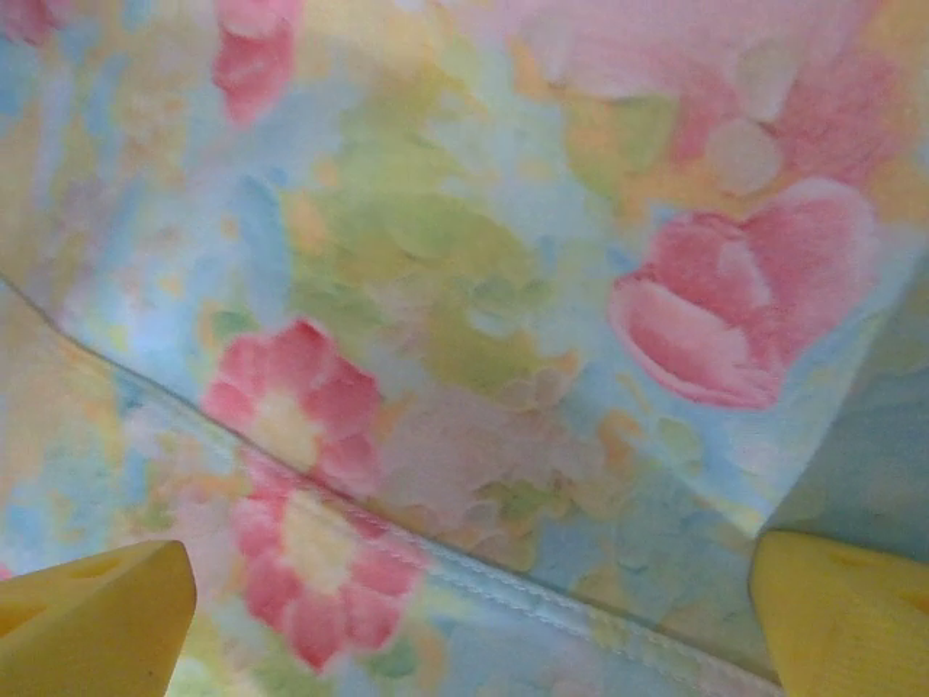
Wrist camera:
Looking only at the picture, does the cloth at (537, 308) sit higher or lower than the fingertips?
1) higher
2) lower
1)

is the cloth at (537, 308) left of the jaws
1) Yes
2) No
2)

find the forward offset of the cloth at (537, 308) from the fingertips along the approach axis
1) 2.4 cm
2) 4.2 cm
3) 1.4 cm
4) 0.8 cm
1)

